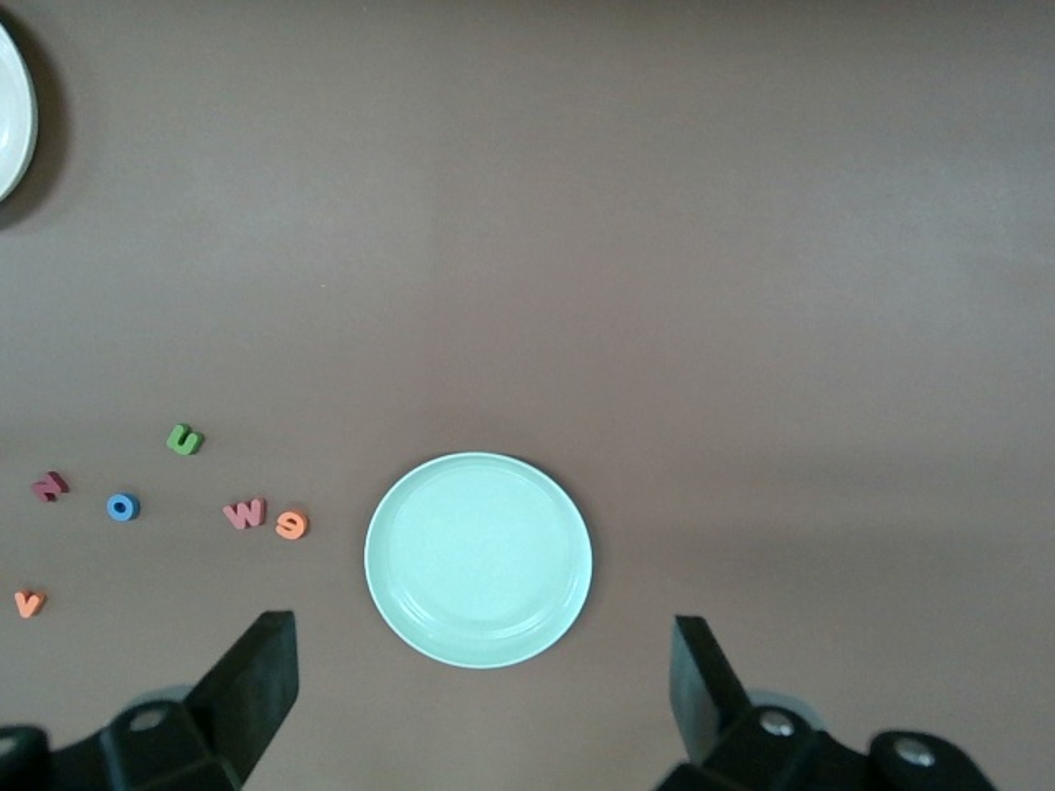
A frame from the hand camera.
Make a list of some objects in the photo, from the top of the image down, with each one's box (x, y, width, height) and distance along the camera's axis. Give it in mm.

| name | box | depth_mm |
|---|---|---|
| turquoise plate | [364, 453, 228, 216] | 572 |
| blue letter o | [107, 493, 33, 29] | 584 |
| pink letter w | [223, 498, 42, 31] | 578 |

